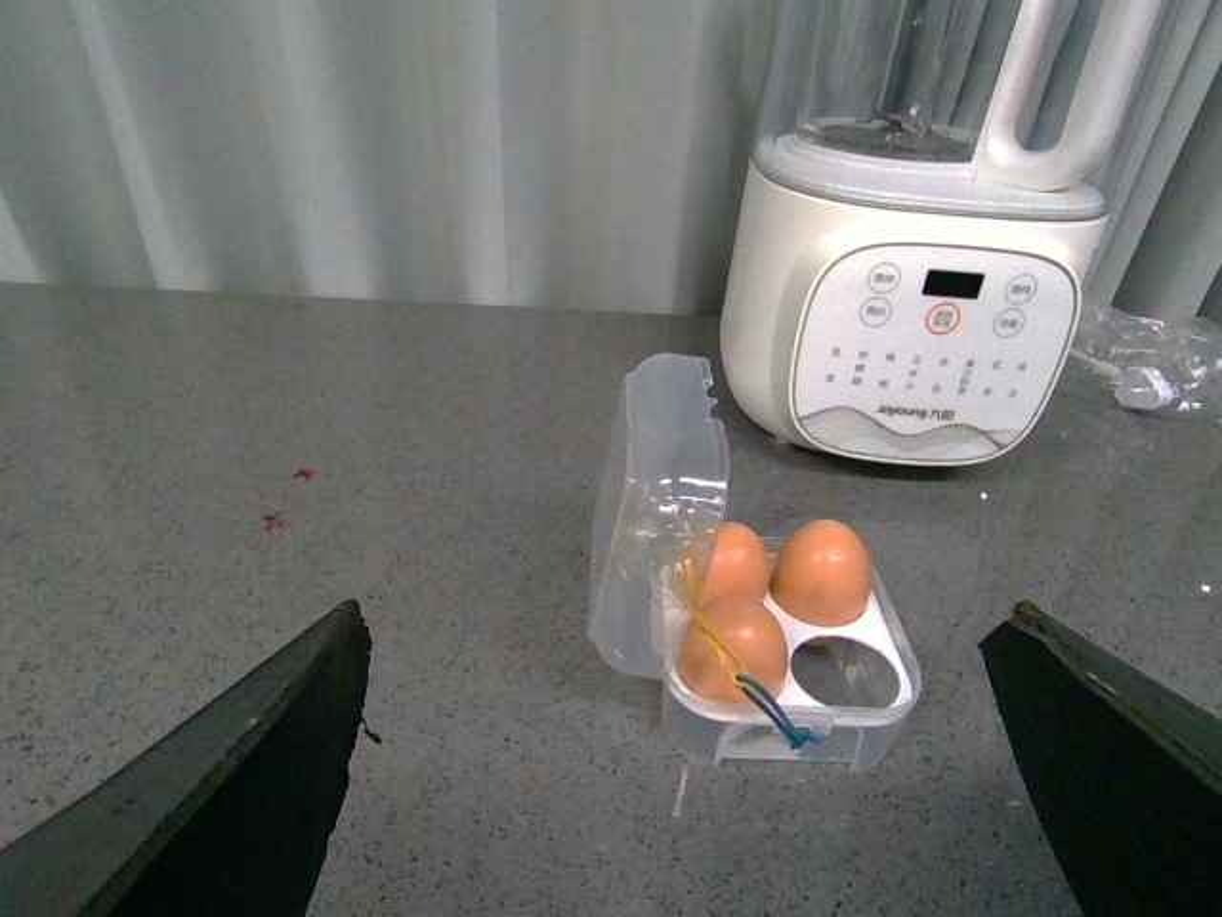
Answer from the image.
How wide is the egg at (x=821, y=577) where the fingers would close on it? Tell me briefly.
Probably around 4 cm.
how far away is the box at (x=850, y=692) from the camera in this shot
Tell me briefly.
29 cm.
